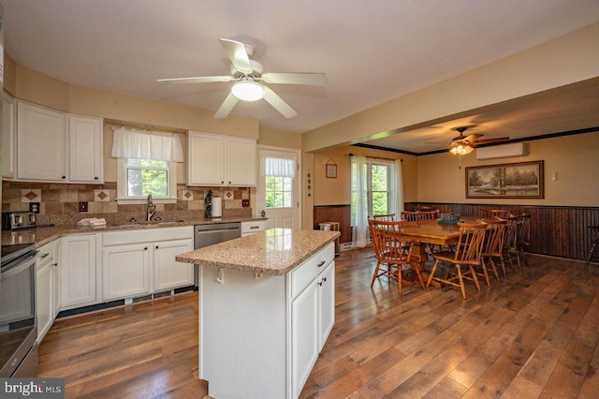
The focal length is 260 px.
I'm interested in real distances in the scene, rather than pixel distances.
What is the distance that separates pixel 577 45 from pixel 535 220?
4377mm

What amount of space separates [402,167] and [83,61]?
255 inches

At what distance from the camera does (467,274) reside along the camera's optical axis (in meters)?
3.82

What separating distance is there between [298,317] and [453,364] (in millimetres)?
1265

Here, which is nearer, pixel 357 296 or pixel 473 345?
pixel 473 345

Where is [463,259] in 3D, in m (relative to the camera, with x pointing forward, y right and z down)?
(3.13, 1.99, 0.73)

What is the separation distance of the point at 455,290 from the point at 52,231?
439 cm

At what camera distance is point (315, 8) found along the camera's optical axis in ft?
5.50

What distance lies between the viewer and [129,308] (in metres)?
2.76

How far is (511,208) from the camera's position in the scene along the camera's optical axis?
5.38 m

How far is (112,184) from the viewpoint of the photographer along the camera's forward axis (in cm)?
322

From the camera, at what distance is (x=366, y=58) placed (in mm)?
2270

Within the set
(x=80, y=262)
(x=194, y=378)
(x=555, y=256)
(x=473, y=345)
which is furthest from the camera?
(x=555, y=256)

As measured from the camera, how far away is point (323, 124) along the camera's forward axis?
429 cm

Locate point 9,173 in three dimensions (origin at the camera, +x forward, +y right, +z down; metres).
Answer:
(2.30, -2.57, -0.23)

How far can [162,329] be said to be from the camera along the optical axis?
233 centimetres

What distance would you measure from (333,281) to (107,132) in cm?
319

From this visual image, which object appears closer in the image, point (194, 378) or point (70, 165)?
point (194, 378)

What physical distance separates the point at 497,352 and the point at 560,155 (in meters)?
4.82

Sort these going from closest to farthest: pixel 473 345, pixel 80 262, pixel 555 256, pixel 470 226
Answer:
pixel 473 345, pixel 80 262, pixel 470 226, pixel 555 256

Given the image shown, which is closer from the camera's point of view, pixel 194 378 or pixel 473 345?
pixel 194 378

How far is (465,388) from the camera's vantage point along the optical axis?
162 centimetres

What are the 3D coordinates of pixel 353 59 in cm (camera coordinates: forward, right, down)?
(229, 48, -124)
